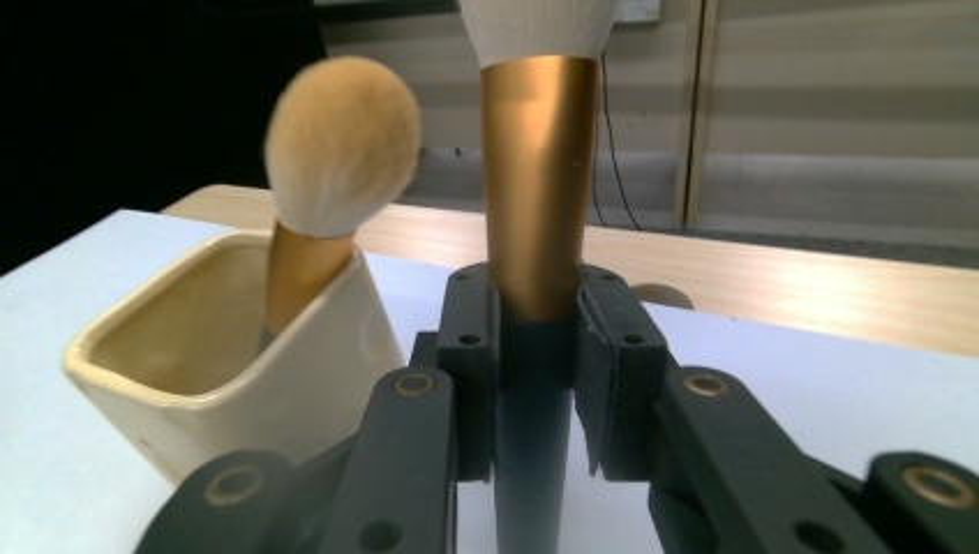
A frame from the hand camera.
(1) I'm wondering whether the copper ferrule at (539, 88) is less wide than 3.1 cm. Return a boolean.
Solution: True
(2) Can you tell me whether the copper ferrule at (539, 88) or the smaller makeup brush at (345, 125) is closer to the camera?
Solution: The copper ferrule
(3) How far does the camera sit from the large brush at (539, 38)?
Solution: Around 7.2 cm
